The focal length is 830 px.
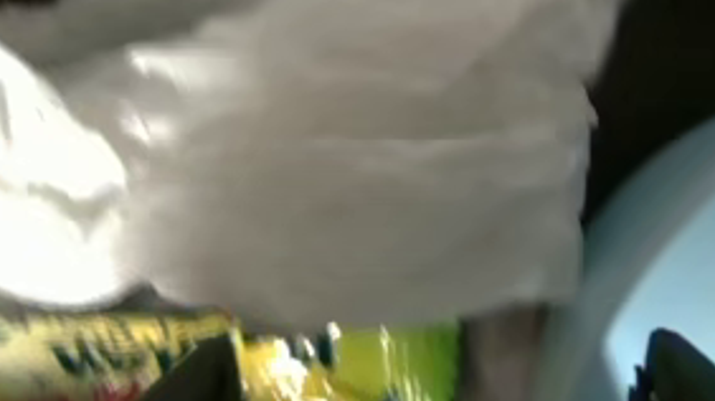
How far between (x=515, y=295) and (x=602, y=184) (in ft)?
0.12

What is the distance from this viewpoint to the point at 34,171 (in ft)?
0.32

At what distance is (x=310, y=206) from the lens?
102 millimetres

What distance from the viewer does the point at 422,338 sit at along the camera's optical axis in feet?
0.41

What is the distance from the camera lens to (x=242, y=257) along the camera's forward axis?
0.338ft

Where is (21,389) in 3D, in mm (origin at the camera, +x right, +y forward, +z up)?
(-48, 126, -27)

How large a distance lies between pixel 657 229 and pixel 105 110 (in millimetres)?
74

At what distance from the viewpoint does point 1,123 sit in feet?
0.32

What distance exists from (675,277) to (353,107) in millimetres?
61

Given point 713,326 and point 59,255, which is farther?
point 713,326

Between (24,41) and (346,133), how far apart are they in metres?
0.05

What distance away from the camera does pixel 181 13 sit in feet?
0.37

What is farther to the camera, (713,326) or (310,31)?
(713,326)

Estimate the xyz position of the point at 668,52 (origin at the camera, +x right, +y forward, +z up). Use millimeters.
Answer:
(53, 134, 25)

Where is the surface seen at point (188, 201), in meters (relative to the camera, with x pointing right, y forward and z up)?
(-0.020, 0.101, 0.000)

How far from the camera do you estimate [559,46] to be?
10.4cm

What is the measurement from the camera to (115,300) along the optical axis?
0.10 m

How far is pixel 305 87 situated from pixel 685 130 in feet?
0.24

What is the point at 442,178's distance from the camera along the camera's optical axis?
0.338 feet
